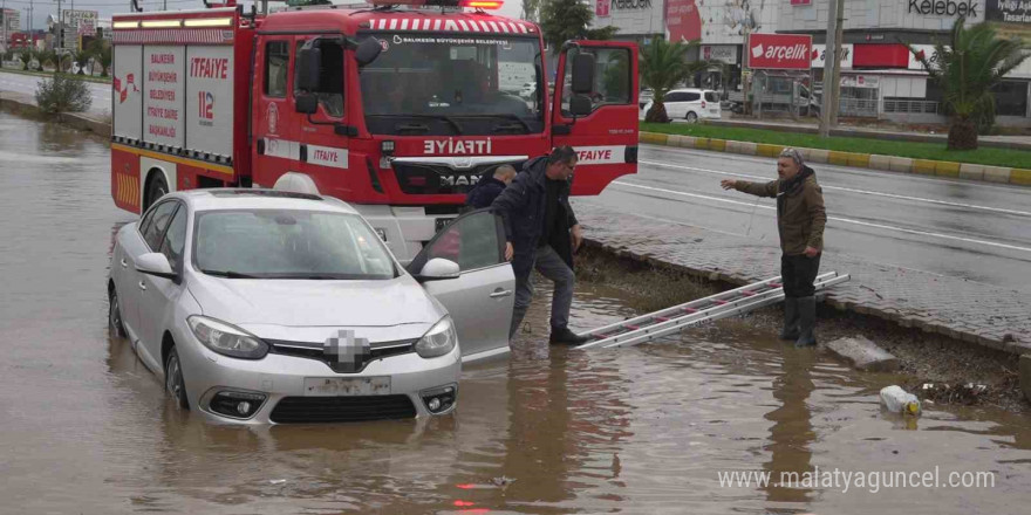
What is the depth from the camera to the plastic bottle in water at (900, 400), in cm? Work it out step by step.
Edges: (879, 397), (920, 401)
Actual span parallel to the image plane ≈ 25.7 cm
Apparent span = √((920 − 879)² + (401 − 397)²) = 41 px
Focal length ≈ 1280 px
Depth = focal length × actual span ÷ apparent span = 1280 × 25.7 ÷ 41 = 802.3 cm
